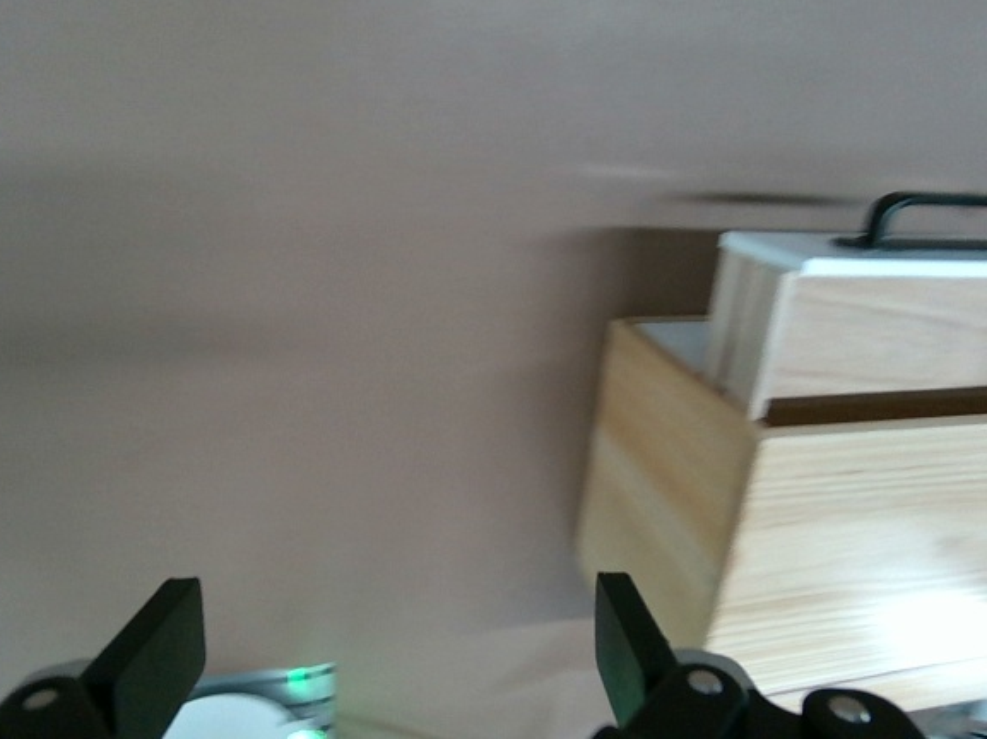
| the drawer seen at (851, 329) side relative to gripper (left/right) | right |
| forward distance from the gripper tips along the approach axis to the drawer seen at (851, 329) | 268 millimetres |
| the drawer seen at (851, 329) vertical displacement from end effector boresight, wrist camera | up: 43 millimetres |
